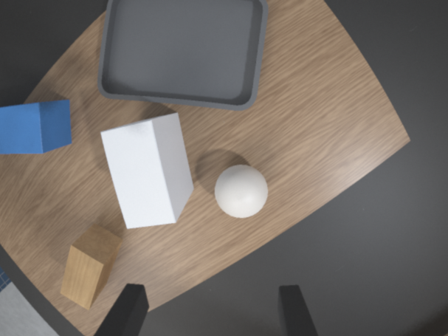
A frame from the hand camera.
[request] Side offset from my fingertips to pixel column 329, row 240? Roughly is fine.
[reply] right by 5 inches
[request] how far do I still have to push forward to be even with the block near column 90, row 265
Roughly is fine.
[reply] 6 inches
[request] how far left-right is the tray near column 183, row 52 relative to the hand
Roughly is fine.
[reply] left by 2 inches
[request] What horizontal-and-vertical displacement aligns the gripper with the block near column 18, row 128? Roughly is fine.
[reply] left by 9 inches, up by 2 inches
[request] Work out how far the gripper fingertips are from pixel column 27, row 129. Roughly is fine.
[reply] 11 inches
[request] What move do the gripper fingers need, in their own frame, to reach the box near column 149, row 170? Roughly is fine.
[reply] left by 2 inches, up by 1 inch, forward by 5 inches
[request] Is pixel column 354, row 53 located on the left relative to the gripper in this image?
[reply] no
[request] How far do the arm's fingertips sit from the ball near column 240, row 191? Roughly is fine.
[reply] 7 inches
